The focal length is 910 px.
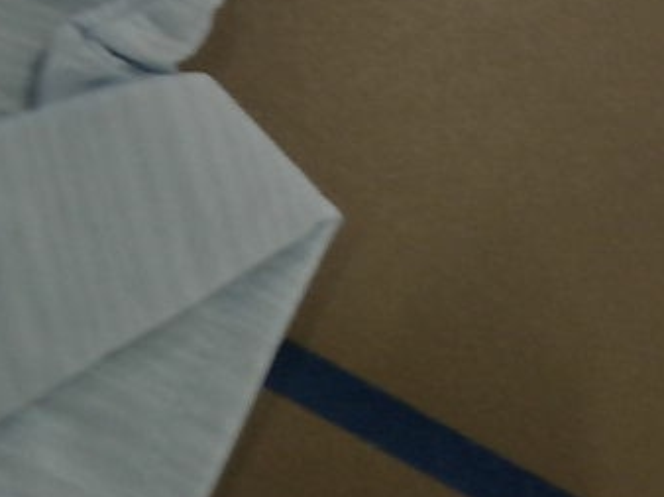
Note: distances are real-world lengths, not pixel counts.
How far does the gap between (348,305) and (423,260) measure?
0.018 m

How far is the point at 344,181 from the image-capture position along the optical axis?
174 millimetres

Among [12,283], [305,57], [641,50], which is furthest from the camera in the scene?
[641,50]

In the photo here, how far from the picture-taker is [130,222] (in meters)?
0.156

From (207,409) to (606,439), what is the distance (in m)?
0.081

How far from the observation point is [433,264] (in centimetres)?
17.8

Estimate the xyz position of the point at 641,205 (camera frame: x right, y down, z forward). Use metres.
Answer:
(0.064, -0.009, 0.196)

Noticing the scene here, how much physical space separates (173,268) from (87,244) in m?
0.016

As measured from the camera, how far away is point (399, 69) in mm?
180

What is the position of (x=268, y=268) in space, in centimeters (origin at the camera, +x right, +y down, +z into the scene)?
(-1.2, 0.4, 16.5)

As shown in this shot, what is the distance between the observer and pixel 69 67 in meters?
0.157

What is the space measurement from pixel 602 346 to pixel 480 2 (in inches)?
2.90

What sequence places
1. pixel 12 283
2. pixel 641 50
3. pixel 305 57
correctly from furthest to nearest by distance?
pixel 641 50
pixel 305 57
pixel 12 283

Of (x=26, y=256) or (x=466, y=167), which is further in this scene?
(x=466, y=167)

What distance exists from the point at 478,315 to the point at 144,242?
67 millimetres

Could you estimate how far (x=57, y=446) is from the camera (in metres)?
0.152

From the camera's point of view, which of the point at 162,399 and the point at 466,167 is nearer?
the point at 162,399

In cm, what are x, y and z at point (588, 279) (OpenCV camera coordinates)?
(5.1, 0.6, 19.0)

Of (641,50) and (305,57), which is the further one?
(641,50)

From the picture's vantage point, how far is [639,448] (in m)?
0.190

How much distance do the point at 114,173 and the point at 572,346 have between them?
96 millimetres

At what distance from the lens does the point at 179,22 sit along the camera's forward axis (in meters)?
0.164

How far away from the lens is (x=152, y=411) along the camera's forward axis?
158 millimetres
